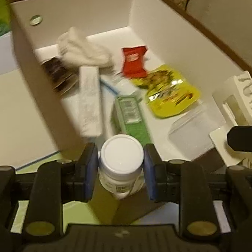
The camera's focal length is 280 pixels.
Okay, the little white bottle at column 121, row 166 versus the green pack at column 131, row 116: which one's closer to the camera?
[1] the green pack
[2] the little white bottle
2
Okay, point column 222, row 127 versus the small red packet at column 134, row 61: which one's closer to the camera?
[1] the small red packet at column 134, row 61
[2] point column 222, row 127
2
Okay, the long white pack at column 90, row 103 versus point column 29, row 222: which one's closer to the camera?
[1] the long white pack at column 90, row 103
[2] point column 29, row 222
2
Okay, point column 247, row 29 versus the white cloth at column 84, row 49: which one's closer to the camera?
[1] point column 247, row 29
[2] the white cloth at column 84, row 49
2
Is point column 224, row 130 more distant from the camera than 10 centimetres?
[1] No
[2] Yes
2
